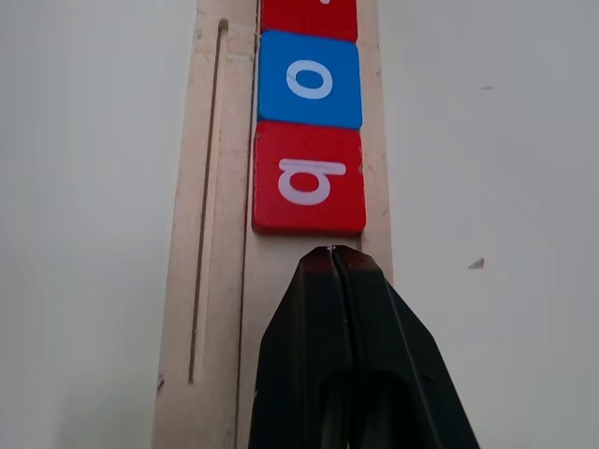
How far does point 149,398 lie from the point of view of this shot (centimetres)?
9.1 centimetres

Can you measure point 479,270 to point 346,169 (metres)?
0.056 metres

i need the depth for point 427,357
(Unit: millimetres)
64 millimetres

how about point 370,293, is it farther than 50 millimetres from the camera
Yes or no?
Yes

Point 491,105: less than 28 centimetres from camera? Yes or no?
Yes

